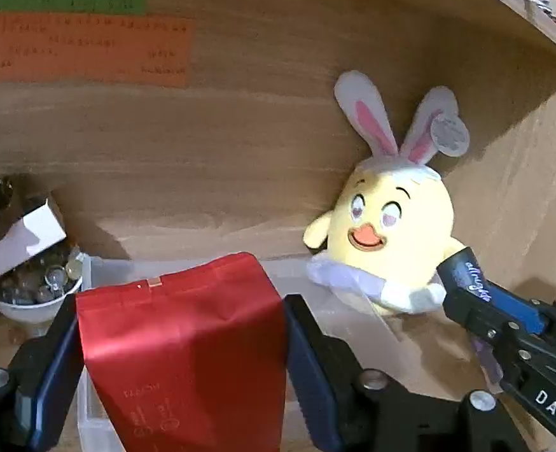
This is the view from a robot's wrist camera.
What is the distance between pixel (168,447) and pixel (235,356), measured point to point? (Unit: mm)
40 millimeters.
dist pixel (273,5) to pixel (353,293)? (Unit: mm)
296 millimeters.
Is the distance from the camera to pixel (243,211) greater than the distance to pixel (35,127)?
Yes.
